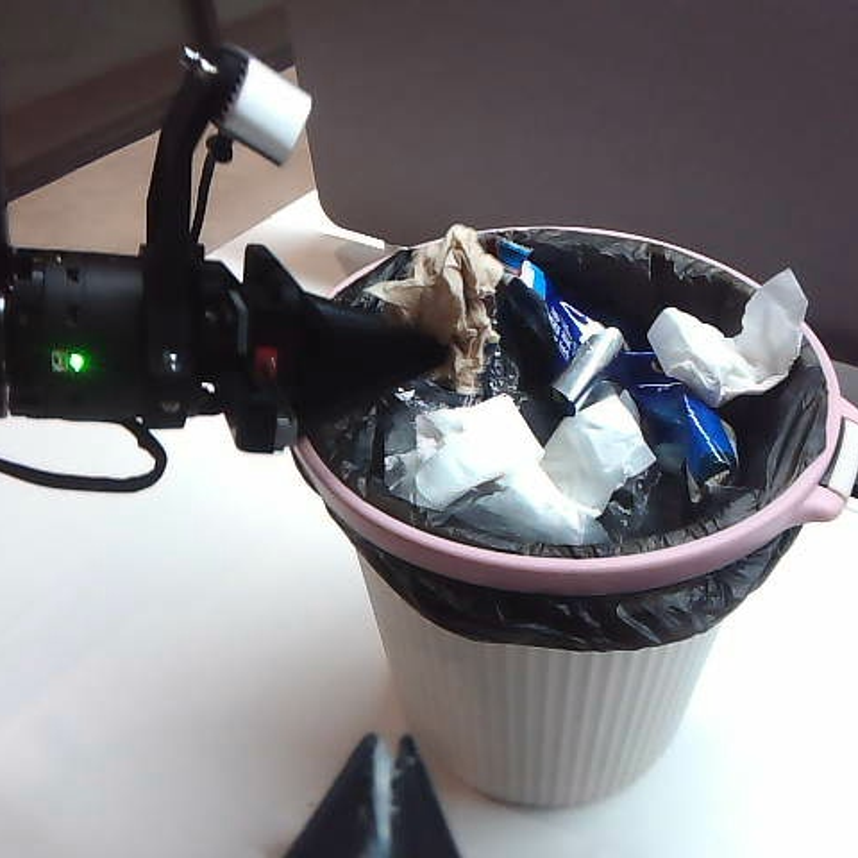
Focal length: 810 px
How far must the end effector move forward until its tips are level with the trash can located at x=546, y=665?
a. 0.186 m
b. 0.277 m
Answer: a
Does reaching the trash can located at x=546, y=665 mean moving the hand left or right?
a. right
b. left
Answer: a
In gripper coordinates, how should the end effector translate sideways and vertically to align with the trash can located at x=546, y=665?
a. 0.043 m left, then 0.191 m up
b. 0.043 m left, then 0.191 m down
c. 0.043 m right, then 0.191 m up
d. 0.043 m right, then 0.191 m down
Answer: d
